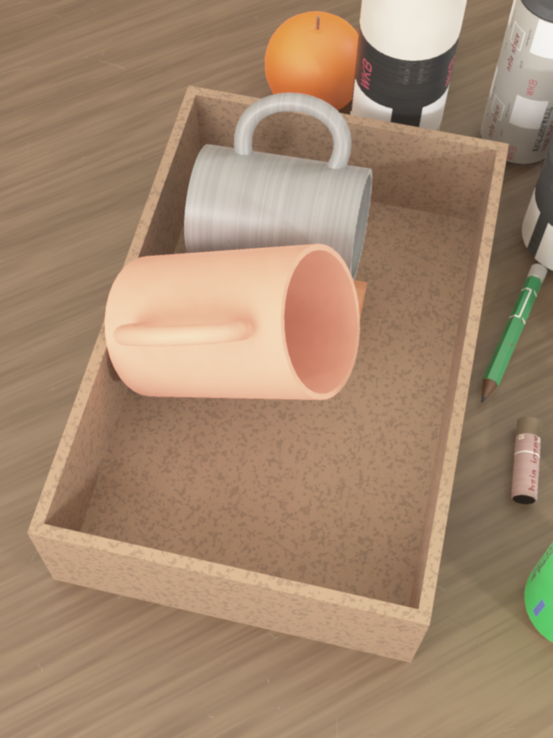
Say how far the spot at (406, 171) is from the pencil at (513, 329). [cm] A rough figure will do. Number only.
12

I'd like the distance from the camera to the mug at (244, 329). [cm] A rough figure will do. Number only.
51

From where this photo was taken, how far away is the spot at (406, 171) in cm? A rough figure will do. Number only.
68

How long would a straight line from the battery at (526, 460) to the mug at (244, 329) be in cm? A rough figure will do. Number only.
20

